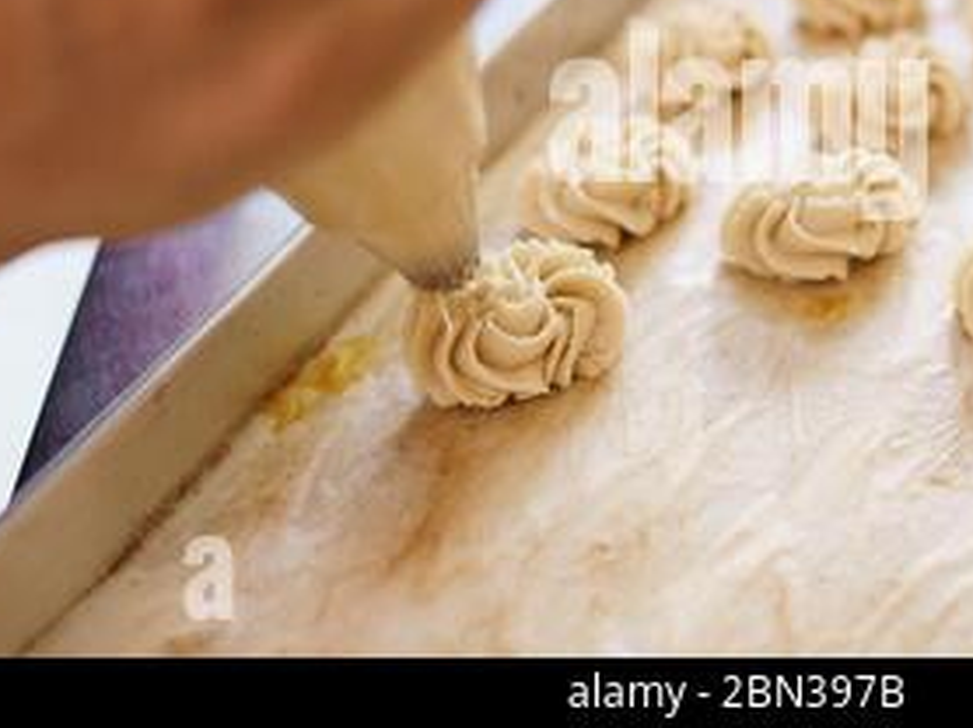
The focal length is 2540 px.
Give me the depth of the raw cookie dough near (519,327). A rough figure will do. Tell me briefly. -> Maybe 49 centimeters.
how far away is pixel (43,68) from the camera in this shot
A rough figure will do. Tell me briefly. -> Estimated at 35 centimeters.
Camera distance of pixel (726,460)? A rough figure will do. Tell me briefly. -> Estimated at 48 centimeters.
the camera and pixel (316,8) less than 20 centimeters apart? -> No
what is distance of pixel (281,313) to the camera
A rough figure will do. Tell me briefly. -> Maybe 49 centimeters.
How much distance lies between pixel (281,313) and the raw cookie dough near (519,327), point to point? A rough figure will do. Tell me briefly. -> I'd say 5 centimeters.
